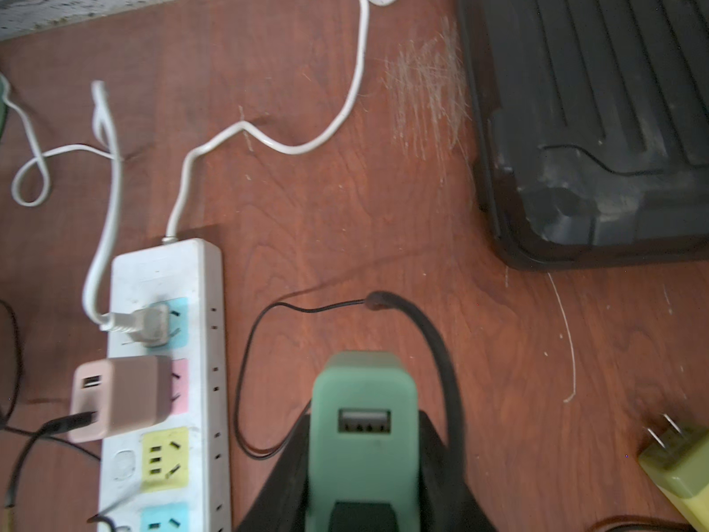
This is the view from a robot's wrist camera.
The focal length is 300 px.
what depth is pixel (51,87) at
about 356 mm

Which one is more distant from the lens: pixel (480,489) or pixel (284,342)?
pixel (284,342)

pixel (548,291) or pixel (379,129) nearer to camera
pixel (548,291)

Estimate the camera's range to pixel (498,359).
about 205 mm

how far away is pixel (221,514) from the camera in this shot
about 205 mm

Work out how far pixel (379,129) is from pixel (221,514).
about 295 mm

